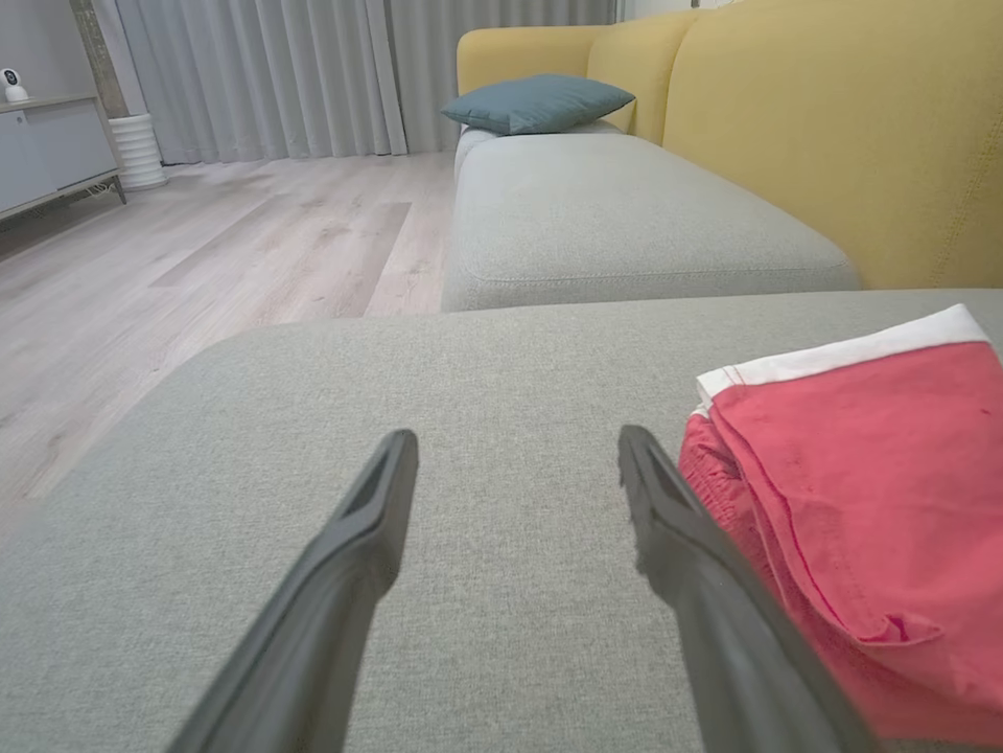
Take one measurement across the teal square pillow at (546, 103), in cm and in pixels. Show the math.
Actual span ≈ 65.3 cm
Opposite edges: (442, 110), (634, 98)
Span in pixels = √((634 − 442)² + (110 − 98)²) = 192 px
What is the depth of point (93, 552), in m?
0.26
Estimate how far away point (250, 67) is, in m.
3.17
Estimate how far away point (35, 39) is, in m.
2.31
